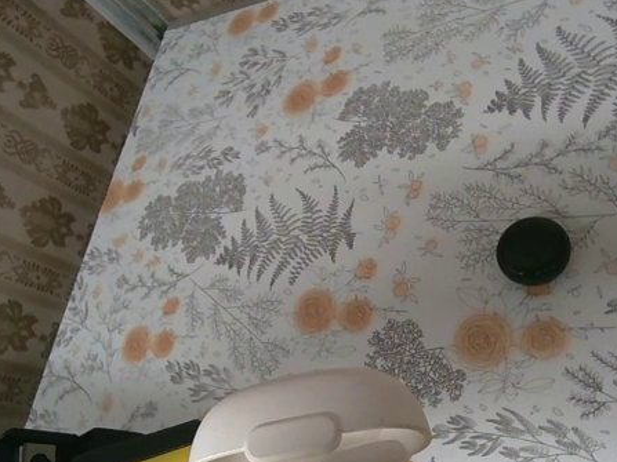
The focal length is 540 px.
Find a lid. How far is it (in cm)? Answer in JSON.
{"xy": [276, 426], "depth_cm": 9.3}
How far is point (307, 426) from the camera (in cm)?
9.2
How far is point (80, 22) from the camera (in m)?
0.713
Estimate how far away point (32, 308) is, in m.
0.680
